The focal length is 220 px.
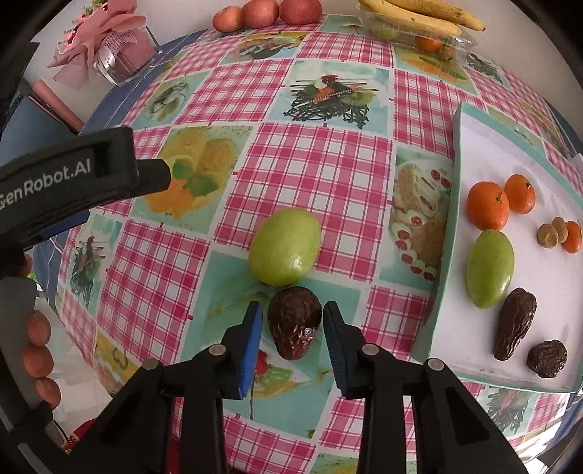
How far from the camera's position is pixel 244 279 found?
159mm

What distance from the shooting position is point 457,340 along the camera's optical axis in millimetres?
120

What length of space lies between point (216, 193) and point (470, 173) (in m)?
0.230

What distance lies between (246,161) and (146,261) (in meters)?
0.131

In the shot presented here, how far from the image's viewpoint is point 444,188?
148 millimetres

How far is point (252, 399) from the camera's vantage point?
0.439 ft

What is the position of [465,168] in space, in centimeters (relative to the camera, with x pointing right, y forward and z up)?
(15.8, 14.5, 7.4)

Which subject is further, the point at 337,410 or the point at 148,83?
the point at 148,83

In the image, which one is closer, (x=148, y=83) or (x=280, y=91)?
(x=280, y=91)

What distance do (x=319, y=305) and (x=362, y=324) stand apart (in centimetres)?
3.7

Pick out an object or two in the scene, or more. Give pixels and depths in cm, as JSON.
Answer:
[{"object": "brown date", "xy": [294, 321], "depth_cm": 11.6}, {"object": "green fruit", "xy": [285, 251], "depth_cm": 12.5}, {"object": "tabletop", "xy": [327, 164], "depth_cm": 17.0}, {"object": "tray", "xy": [442, 277], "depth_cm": 11.3}]

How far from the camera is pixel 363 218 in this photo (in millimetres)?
155

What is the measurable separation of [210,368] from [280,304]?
0.200ft

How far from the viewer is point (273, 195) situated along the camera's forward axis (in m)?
0.171

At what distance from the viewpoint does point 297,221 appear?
130mm

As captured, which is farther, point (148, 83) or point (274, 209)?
point (148, 83)

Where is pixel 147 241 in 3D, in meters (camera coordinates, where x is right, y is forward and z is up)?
(-0.138, 0.184, 0.009)

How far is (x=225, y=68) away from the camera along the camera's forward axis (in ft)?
0.760
